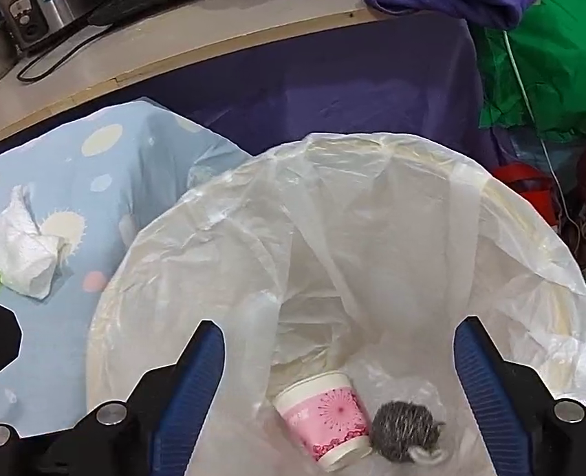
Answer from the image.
depth of the point at [179, 401] (centimetres): 8.6
the point at [132, 463] or the point at [231, 201] in front: point at [132, 463]
far object the point at [152, 452] vs the point at [274, 31]: point at [274, 31]
front-most of the point at [584, 12], the point at [512, 396]: point at [512, 396]
